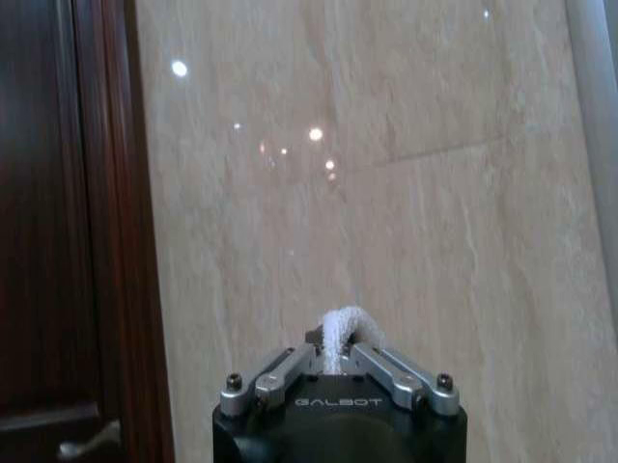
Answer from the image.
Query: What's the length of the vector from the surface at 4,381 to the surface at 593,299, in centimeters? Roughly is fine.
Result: approximately 85 centimeters
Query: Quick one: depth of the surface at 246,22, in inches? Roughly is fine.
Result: approximately 16 inches
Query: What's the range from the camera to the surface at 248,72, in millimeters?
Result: approximately 394 millimeters
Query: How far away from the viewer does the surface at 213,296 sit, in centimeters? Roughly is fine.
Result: approximately 38 centimeters
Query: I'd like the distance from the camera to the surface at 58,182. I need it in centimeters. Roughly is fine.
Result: approximately 53 centimeters
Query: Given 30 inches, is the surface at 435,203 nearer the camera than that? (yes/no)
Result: yes
